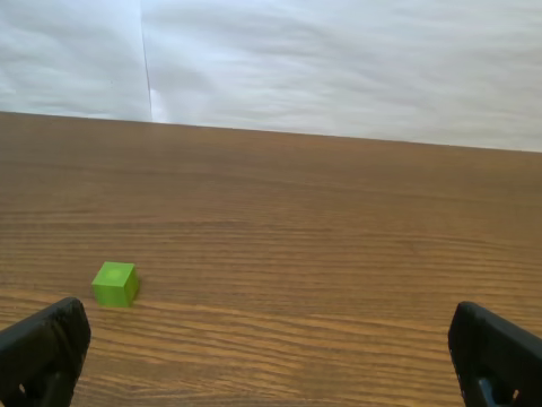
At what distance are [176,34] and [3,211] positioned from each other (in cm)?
34.3

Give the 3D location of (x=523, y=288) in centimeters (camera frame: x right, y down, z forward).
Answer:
(24.3, 8.2, 35.5)

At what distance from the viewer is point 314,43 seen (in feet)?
1.820

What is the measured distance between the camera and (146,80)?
601mm

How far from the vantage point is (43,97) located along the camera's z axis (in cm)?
62.8

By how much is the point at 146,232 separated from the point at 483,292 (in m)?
0.340

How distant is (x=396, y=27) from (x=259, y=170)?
0.288 m

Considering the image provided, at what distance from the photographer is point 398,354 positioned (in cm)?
28.5

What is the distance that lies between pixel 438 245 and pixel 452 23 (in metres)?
0.336

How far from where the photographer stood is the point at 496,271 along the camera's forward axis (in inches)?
14.67

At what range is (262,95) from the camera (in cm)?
60.4

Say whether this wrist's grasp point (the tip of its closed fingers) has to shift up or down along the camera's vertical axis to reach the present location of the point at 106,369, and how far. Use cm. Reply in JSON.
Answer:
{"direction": "down", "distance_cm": 8.6}

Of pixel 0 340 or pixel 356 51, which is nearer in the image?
pixel 0 340

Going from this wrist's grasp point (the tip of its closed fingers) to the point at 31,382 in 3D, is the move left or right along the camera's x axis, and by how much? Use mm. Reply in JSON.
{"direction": "left", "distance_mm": 51}

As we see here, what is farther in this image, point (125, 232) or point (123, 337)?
point (125, 232)

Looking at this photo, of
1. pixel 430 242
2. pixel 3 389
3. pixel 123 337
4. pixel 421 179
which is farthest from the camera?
pixel 421 179

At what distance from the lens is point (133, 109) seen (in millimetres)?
630

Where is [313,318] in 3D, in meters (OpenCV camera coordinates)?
(0.035, 0.096, 0.309)

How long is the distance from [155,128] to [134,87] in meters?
0.073

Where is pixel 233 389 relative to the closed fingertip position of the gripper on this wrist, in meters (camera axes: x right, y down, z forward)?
(-0.025, 0.097, 0.154)

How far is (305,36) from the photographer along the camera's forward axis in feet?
1.806

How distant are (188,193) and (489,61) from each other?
1.584ft

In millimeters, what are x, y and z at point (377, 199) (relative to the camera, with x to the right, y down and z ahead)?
(136, -5, 474)

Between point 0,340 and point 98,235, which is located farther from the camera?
point 98,235

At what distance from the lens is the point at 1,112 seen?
0.637m

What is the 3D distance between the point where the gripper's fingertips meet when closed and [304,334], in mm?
211

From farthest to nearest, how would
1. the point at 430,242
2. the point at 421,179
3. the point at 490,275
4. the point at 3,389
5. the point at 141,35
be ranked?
the point at 141,35 > the point at 421,179 > the point at 430,242 > the point at 490,275 > the point at 3,389
